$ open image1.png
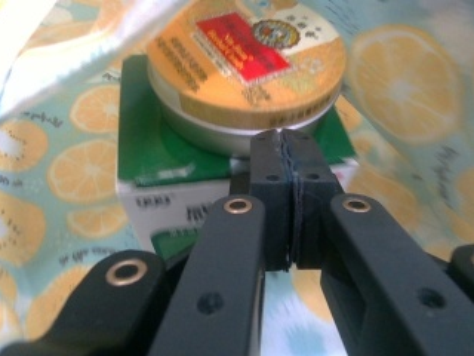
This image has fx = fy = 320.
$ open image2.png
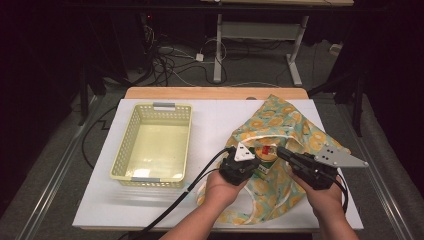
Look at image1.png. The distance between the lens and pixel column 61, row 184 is 0.183 m.
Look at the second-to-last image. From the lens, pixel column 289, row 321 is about 0.151 m away.
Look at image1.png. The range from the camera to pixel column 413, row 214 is 0.182 m.
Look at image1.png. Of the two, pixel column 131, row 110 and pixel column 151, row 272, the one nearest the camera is pixel column 151, row 272.
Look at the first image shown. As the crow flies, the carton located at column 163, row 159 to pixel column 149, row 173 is 0.006 m.
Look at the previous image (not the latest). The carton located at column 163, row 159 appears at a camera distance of 0.102 m.
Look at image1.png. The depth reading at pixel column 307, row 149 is 0.092 m.
